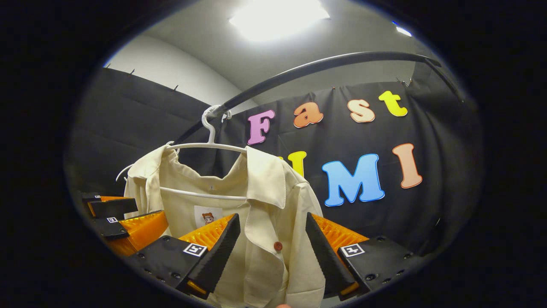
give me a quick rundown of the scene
A cream collared garment hangs on a white hanger in front of black curtains, with big colorful letters behind it. Orange and black gripper fingers with small square markers reach in from the bottom. A bright light is on the ceiling, and the fisheye lens leaves dark corners around the view.
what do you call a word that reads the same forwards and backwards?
It's called a palindrome, like "level".
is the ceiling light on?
Yes, it's on.
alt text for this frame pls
Fisheye wrist-camera view of a cream garment on a white hanger, with colorful letters on a black curtain behind it.
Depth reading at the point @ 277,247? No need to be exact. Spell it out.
one hundred thirty-five millimetres
